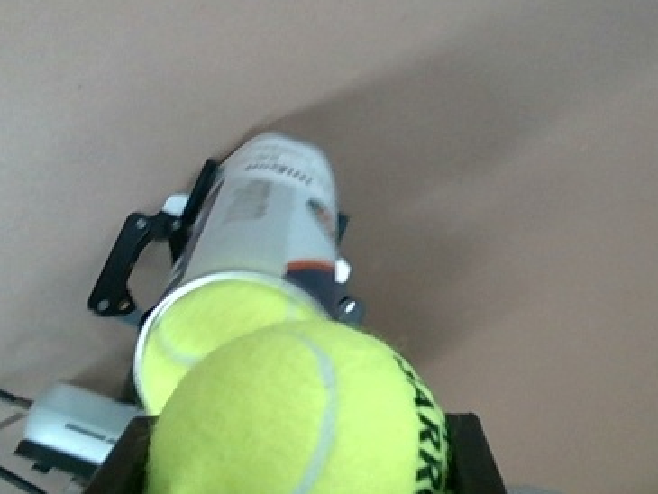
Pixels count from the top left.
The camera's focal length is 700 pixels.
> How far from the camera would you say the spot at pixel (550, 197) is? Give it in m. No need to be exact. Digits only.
0.45
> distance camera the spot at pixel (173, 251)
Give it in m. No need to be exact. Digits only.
0.44
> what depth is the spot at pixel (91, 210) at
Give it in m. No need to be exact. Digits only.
0.46
